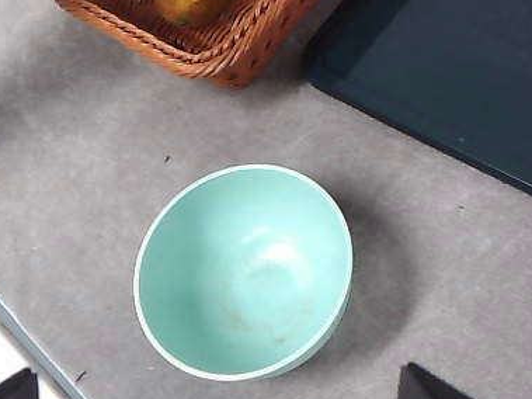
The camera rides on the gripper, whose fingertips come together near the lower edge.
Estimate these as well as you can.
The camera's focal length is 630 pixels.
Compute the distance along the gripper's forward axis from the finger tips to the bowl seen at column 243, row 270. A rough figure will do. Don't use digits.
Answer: Twenty-four centimetres
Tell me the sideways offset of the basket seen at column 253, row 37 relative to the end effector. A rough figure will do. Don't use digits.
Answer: Right two centimetres
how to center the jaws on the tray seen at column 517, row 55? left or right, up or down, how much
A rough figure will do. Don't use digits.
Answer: Right eighteen centimetres; up three centimetres
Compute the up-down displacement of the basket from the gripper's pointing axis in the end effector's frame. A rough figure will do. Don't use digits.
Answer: Up four centimetres
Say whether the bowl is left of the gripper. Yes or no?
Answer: No
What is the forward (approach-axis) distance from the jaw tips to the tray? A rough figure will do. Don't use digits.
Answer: Twenty-eight centimetres
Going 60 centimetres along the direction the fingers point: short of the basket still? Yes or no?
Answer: No
